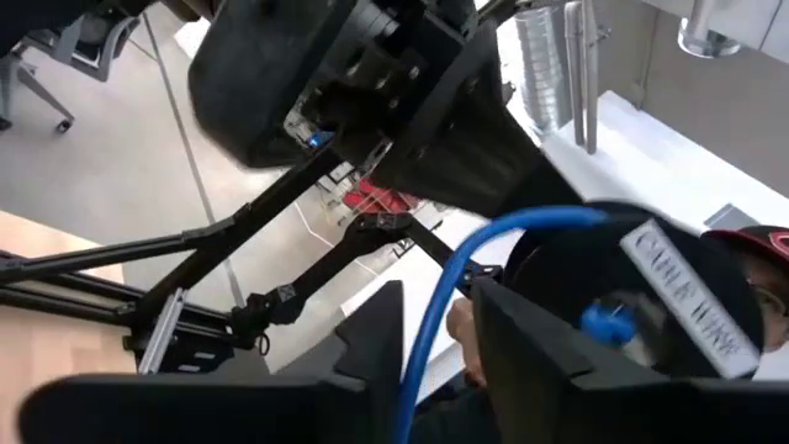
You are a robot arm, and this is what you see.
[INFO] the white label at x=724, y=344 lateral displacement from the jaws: right 3.1 inches
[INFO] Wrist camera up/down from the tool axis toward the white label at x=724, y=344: down
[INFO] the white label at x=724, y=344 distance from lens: 4.2 inches
